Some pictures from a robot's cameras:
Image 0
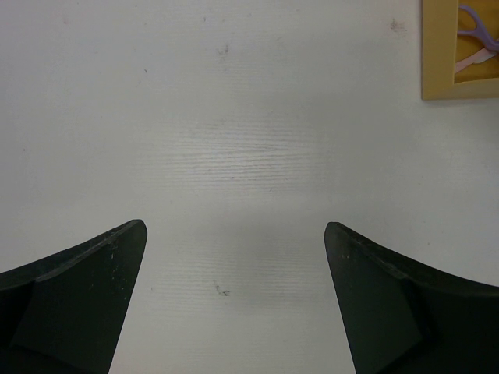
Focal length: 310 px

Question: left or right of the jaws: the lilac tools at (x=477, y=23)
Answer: right

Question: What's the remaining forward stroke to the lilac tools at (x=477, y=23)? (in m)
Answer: 0.273

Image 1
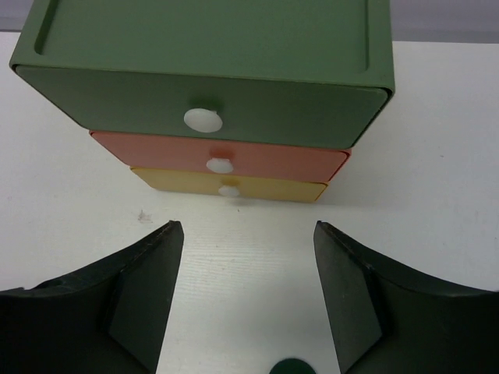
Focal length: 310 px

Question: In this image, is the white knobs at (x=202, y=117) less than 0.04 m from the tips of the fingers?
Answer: No

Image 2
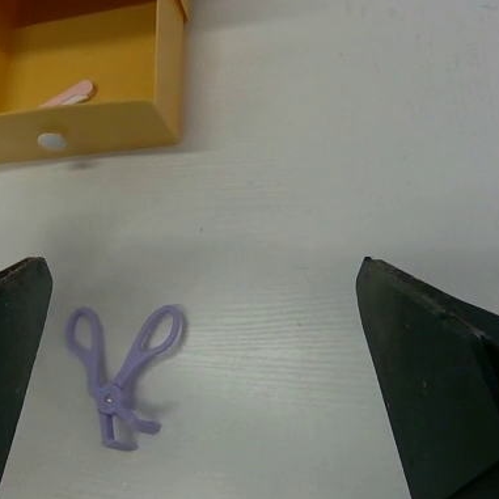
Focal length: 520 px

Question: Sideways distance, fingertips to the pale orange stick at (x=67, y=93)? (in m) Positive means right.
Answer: -0.116

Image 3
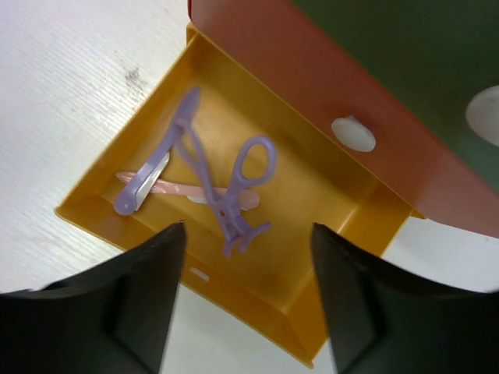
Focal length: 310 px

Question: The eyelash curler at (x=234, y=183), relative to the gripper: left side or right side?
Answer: left

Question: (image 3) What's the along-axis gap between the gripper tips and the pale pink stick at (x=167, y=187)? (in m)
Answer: 0.068

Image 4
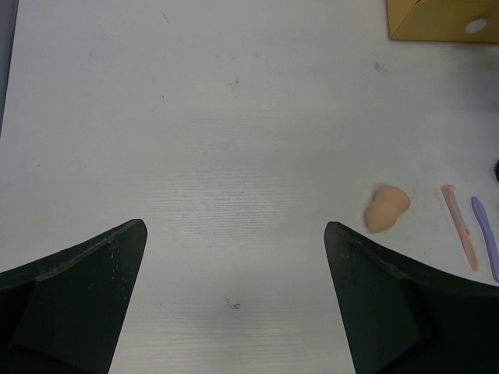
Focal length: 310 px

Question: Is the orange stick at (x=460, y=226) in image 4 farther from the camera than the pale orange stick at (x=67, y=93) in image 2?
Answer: No

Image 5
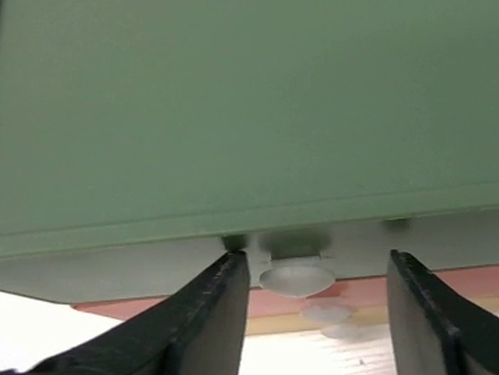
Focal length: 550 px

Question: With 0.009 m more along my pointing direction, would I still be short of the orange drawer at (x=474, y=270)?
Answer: Yes

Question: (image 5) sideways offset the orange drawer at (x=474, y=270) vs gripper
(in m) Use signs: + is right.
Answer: 0.056

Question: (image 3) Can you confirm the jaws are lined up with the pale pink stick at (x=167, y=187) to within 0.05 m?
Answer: No

